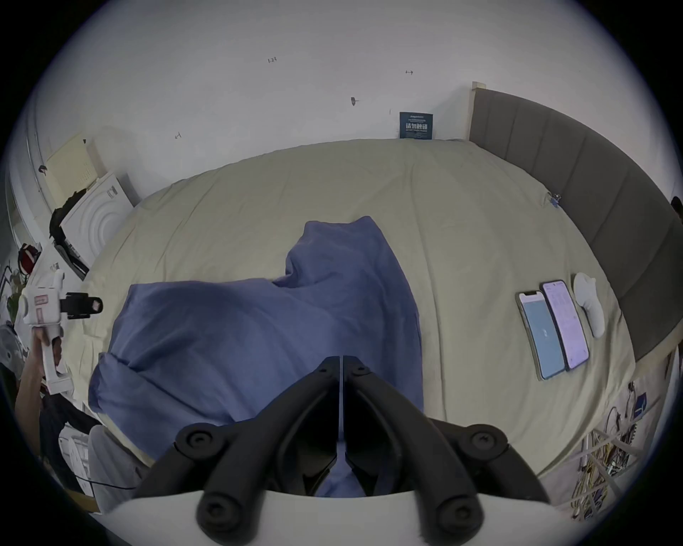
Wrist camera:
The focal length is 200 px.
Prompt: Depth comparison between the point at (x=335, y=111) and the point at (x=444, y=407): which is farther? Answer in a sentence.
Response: I'd go with the point at (x=335, y=111).

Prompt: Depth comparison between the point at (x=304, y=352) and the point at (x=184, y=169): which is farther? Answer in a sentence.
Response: I'd go with the point at (x=184, y=169).

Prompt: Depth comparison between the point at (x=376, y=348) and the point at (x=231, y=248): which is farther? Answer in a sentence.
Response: I'd go with the point at (x=231, y=248).

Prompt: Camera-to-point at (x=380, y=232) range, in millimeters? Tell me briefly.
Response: Close to 332 millimetres.

